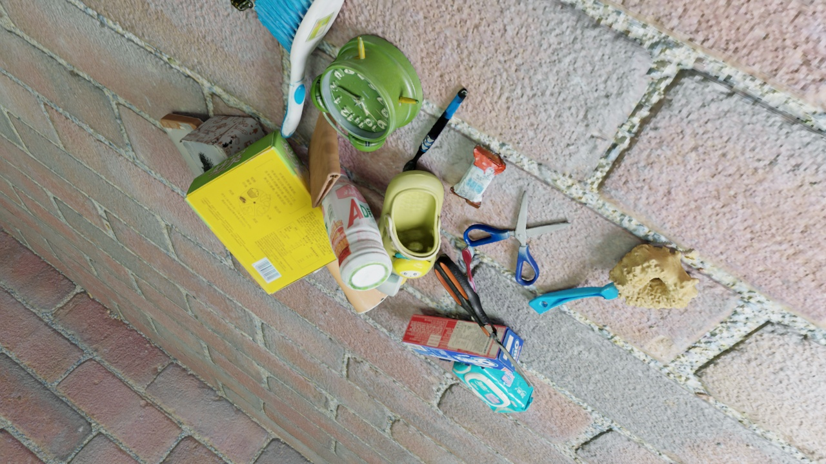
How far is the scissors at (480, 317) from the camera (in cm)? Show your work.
Opposite edges: (435, 261), (531, 384)
True size parallel to the image plane ≈ 22.9 cm
Apparent size = √((531 − 435)² + (384 − 261)²) = 156 px
Focal length ≈ 590 px
Depth = focal length × true size ÷ apparent size = 590 × 22.9 ÷ 156 = 86.6 cm
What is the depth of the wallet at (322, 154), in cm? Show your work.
Opposite edges: (320, 112), (323, 198)
True size parallel to the image plane ≈ 11.8 cm
Apparent size = √((323 − 320)² + (198 − 112)²) = 86 px
Depth = focal length × true size ÷ apparent size = 590 × 11.8 ÷ 86 = 81.0 cm
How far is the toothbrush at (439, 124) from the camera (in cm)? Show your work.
Opposite edges: (465, 88), (407, 171)
True size parallel to the image plane ≈ 12.1 cm
Apparent size = √((465 − 407)² + (171 − 88)²) = 101 px
Depth = focal length × true size ÷ apparent size = 590 × 12.1 ÷ 101 = 70.7 cm
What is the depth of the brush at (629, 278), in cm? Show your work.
Opposite edges: (528, 302), (696, 296)
True size parallel to the image plane ≈ 20.2 cm
Apparent size = √((696 − 528)² + (302 − 296)²) = 168 px
Depth = focal length × true size ÷ apparent size = 590 × 20.2 ÷ 168 = 70.9 cm
